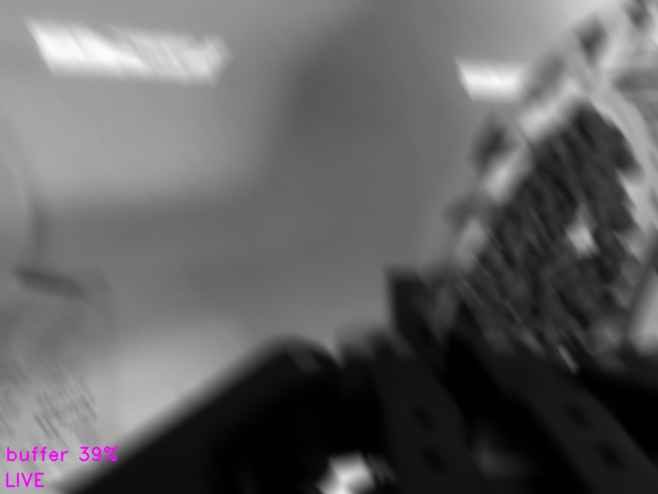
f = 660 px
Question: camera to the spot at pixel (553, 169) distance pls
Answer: 18.8 centimeters

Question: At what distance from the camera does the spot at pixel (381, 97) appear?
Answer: 19.3 centimeters

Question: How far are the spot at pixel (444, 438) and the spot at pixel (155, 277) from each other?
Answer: 9.8 centimeters

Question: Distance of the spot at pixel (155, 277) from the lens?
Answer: 16.9 centimeters

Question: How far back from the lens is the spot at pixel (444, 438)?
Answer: 9.5 centimeters

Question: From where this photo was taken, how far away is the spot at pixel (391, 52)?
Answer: 18.9 centimeters

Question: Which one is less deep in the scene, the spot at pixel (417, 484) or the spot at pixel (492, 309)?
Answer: the spot at pixel (417, 484)

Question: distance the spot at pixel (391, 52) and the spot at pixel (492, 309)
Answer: 7.9 centimeters

